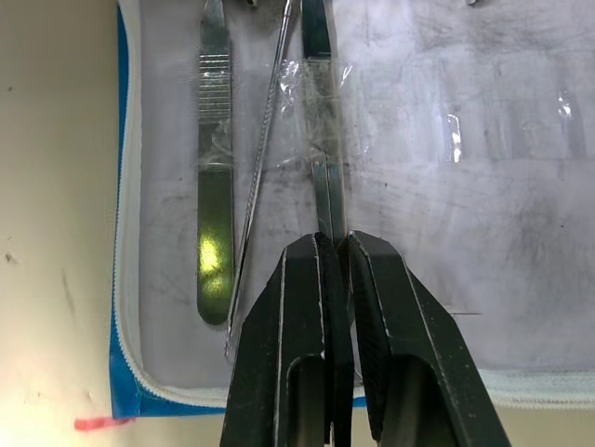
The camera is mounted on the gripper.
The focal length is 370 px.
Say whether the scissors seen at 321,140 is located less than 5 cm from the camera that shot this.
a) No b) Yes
a
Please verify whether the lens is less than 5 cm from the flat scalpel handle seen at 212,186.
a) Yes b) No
b
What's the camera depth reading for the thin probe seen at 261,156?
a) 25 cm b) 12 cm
b
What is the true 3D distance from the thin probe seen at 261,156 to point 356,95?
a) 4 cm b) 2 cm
a
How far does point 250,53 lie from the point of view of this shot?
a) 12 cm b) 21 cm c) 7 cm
a
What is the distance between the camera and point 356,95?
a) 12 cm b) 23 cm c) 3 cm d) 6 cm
a
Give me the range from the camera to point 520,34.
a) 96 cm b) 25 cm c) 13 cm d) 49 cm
c
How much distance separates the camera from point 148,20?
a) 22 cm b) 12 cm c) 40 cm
b
